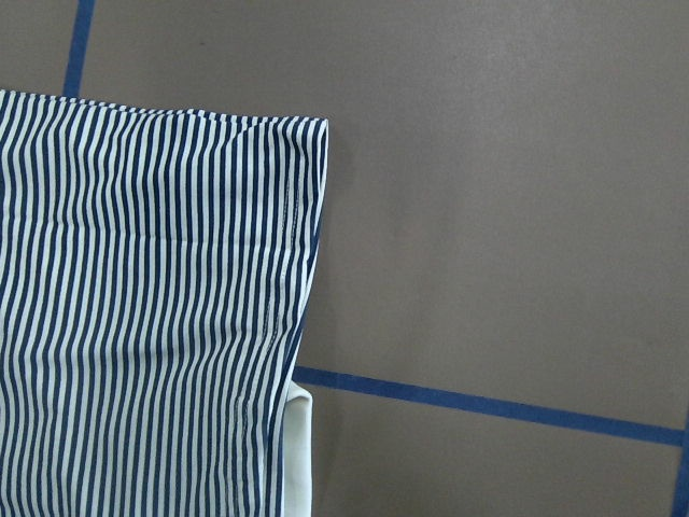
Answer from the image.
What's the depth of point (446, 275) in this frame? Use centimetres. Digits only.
29.2
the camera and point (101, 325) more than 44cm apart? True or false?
false
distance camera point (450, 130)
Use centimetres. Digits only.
29.5
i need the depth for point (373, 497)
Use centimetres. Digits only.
28.9
